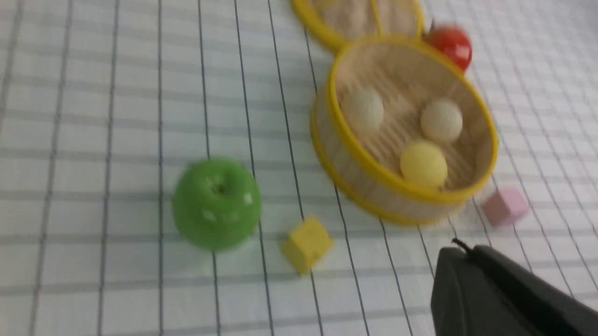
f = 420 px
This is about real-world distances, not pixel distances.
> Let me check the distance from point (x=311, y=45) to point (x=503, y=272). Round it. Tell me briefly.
Around 0.51 meters.
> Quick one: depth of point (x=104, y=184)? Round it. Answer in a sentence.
The depth is 0.39 meters.
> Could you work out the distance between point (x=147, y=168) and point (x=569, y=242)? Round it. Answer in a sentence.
It comes to 0.53 meters.
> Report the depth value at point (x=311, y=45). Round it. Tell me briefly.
Somewhere near 0.57 meters.
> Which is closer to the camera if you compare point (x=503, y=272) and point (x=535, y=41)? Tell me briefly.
Closer: point (x=503, y=272)
